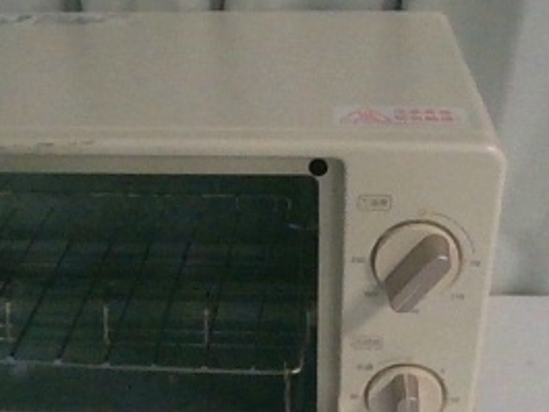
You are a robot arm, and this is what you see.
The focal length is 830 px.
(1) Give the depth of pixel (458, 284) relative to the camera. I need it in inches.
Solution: 13.7 inches or so.
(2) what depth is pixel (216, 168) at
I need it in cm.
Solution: Roughly 33.1 centimetres.
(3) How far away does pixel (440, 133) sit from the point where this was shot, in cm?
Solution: That's 33.0 centimetres.
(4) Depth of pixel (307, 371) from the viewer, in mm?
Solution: Depth: 404 millimetres.
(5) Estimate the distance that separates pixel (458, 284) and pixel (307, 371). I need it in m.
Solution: I'd say 0.097 metres.
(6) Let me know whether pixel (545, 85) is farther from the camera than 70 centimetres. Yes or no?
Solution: no
